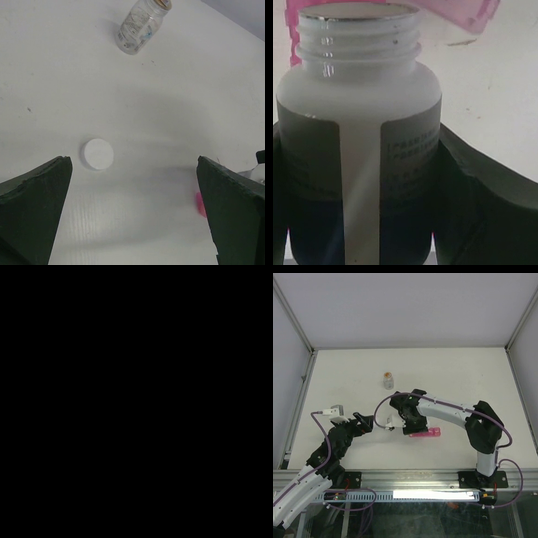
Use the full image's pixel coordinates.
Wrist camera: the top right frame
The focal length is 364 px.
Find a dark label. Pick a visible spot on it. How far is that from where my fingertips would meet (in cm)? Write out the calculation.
Where the fingertips would meet: at (361, 123), depth ≈ 14.9 cm
Dark label: at (408, 199), depth ≈ 10.2 cm
Forward = object depth - fingertip depth = 10.2 - 14.9 = -4.7 cm
Right of the fingertips ≈ 1.4 cm
Down from the fingertips ≈ 1.6 cm
Total distance = √(forward² + right² + down²) = √((-4.7)² + 1.4² + 1.6²) = 5.2 cm
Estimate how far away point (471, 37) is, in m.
0.196
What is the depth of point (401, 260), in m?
0.108
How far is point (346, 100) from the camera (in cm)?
9.1
